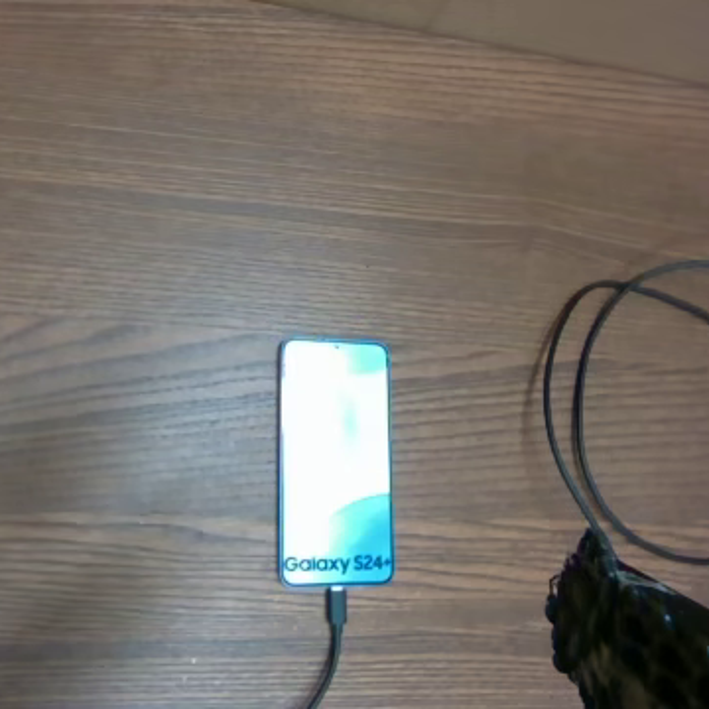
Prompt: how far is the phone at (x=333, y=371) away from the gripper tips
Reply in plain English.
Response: The gap from the gripper tips to the phone at (x=333, y=371) is around 33.4 centimeters.

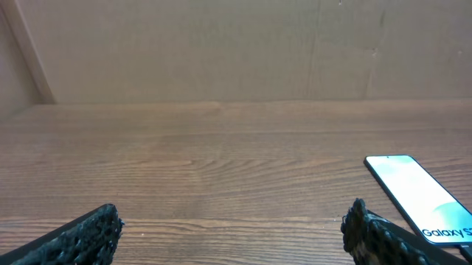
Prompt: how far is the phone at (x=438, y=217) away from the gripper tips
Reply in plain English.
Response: The gap from the gripper tips to the phone at (x=438, y=217) is around 30.9 centimeters.

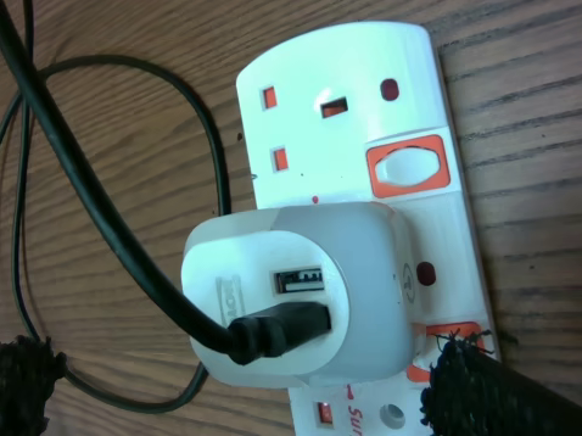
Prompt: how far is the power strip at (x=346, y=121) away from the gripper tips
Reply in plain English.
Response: The gap from the gripper tips to the power strip at (x=346, y=121) is around 7.6 centimeters.

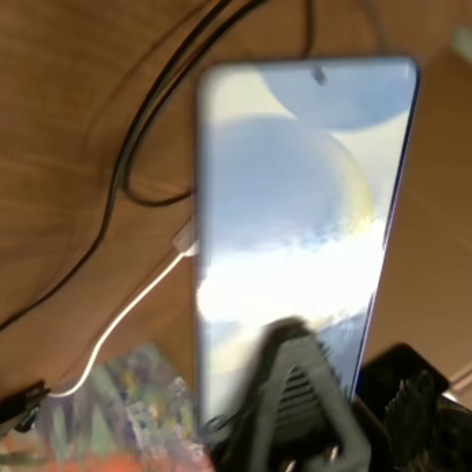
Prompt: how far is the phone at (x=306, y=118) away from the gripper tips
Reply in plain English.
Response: The gap from the gripper tips to the phone at (x=306, y=118) is around 8.9 centimeters.

